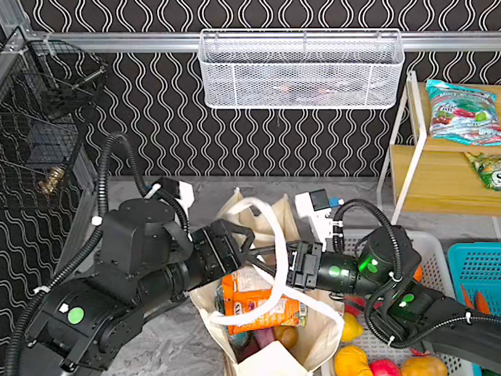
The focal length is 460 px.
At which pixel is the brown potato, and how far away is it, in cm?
(288, 335), 85.7 cm
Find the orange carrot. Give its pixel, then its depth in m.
(480, 304), 0.980 m
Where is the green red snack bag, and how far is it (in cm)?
(466, 116), 82.0 cm
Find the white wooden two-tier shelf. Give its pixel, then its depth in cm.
(482, 180), 99.2 cm
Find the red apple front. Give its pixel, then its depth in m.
(384, 371), 0.832 m
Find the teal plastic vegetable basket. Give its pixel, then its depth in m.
(484, 277), 1.011 m
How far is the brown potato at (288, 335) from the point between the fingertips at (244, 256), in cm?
26.1
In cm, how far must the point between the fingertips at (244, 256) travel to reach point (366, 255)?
17.9
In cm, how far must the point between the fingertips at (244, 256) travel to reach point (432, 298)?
26.4
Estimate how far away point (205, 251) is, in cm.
56.0
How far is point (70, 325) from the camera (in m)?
0.425
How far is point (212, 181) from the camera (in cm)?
124.5
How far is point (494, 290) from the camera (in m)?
1.011
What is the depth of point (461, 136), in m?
0.807
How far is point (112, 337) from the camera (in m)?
0.435
